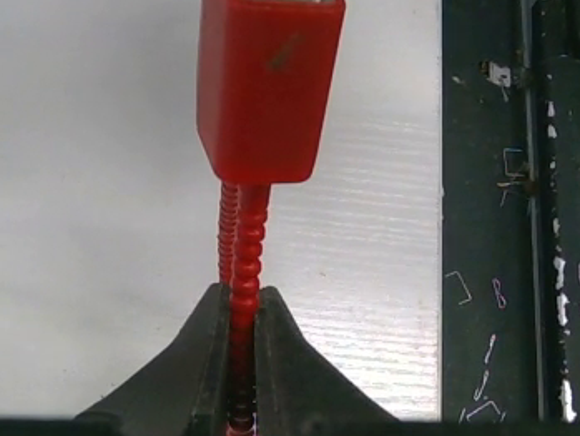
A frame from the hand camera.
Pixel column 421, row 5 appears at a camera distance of 29 centimetres.
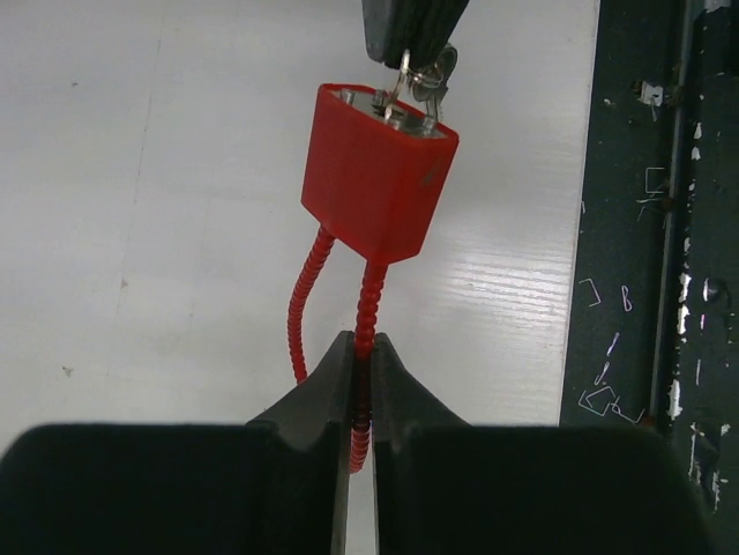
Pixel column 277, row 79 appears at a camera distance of 24 centimetres.
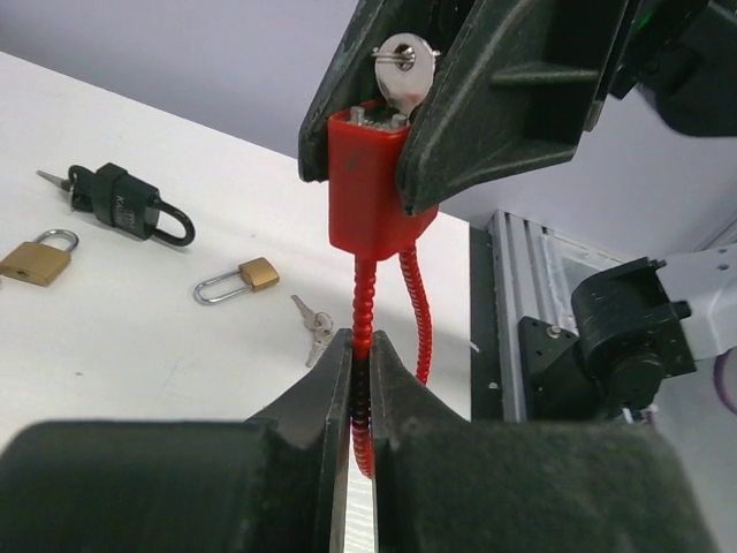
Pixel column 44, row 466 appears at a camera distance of 3 centimetres.
